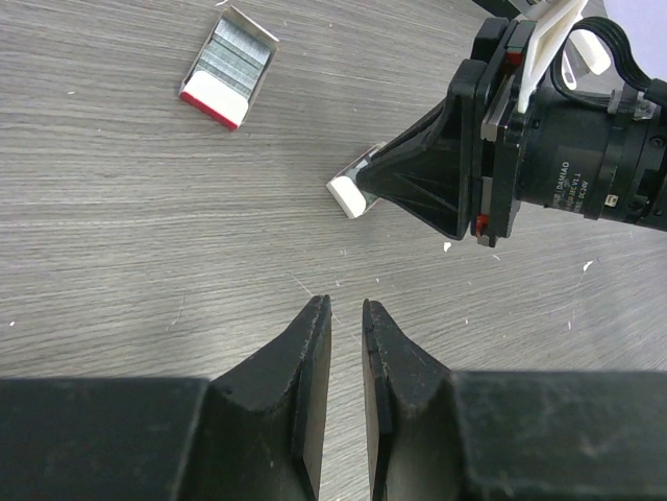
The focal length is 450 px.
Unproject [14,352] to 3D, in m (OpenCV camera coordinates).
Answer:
(-0.138, 0.044, 0.198)

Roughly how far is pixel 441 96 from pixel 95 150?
0.970 feet

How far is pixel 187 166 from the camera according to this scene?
25.9cm

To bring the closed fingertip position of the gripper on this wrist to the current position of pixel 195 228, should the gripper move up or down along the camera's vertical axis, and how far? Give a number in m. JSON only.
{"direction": "up", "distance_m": 0.031}

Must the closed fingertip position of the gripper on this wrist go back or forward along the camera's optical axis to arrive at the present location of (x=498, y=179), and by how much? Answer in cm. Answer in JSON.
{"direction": "forward", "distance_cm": 5.3}

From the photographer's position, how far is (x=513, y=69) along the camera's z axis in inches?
7.65

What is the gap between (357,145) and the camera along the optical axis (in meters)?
0.337

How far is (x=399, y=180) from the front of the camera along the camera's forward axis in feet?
0.879

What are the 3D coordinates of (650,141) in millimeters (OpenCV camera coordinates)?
(132, -45, 180)

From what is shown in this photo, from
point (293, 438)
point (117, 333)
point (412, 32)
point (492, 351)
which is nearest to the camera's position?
point (293, 438)

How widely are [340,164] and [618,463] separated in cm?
30.4

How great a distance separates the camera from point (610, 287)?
20.35 inches

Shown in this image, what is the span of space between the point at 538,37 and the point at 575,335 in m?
0.372

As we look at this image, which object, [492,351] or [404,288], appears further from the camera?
[492,351]

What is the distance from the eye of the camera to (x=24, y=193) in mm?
213

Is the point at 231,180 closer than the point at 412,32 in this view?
Yes

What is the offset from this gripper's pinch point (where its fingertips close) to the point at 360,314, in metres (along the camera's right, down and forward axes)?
(0.015, 0.025, 0.156)

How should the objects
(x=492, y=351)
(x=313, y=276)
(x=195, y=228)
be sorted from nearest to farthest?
(x=195, y=228)
(x=313, y=276)
(x=492, y=351)

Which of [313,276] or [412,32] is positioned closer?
[313,276]

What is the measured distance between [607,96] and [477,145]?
0.063 metres

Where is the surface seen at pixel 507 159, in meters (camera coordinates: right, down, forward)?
(0.075, -0.039, 0.190)

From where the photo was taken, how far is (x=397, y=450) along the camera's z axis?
0.050 m

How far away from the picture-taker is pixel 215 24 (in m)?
0.290

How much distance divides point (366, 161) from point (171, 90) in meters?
0.133

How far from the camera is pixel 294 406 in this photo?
0.219 ft

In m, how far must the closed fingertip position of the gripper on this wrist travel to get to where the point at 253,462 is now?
0.098

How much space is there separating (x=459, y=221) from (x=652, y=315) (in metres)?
0.487
